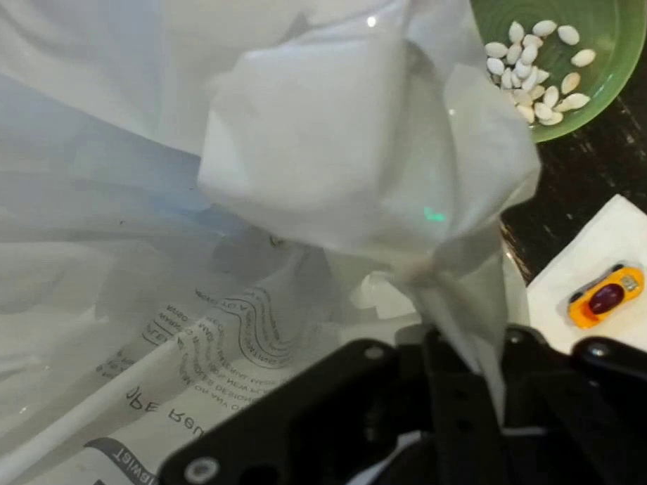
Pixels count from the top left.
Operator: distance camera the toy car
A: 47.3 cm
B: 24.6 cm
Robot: A
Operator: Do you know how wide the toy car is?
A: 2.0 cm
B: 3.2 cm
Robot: B
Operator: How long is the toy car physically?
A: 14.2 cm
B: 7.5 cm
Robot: B
